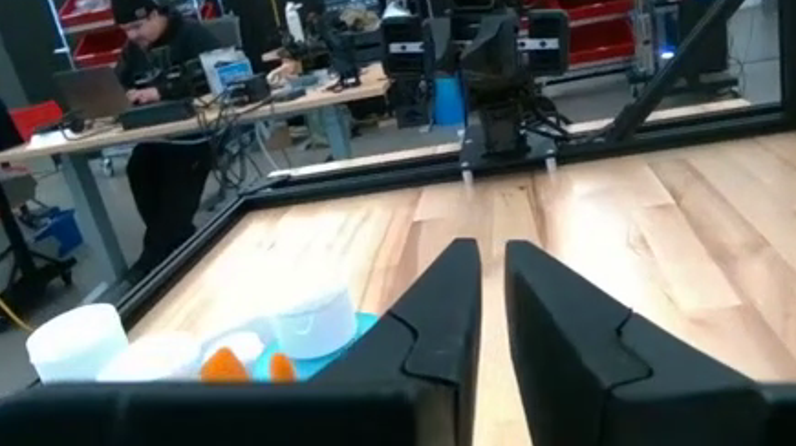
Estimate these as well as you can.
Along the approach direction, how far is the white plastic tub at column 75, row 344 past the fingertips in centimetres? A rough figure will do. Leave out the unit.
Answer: 6
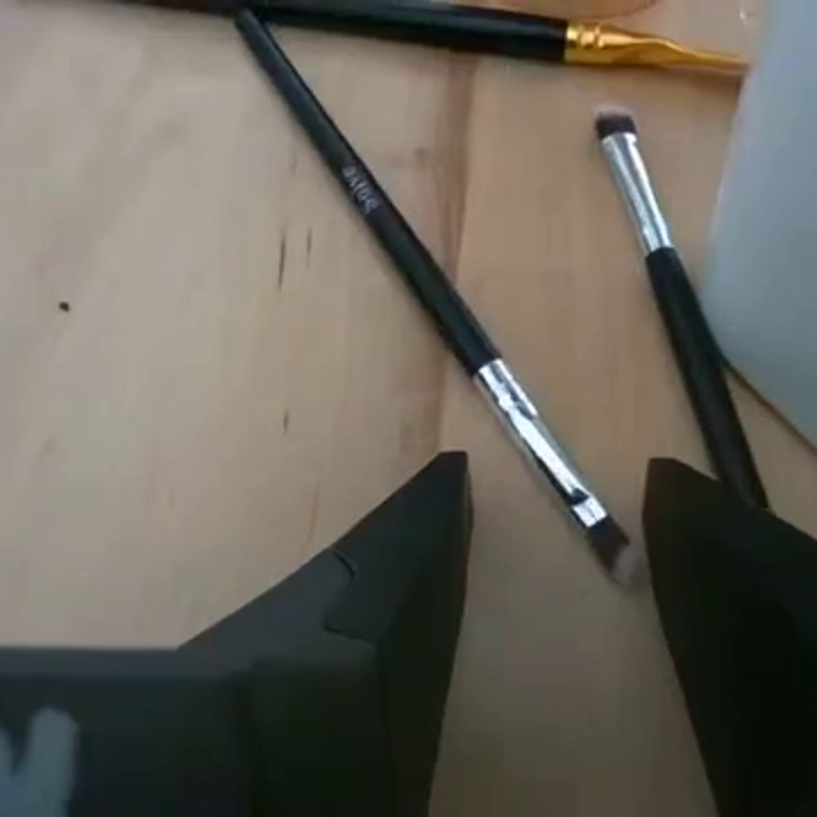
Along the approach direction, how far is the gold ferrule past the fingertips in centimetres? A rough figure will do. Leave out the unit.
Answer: 8
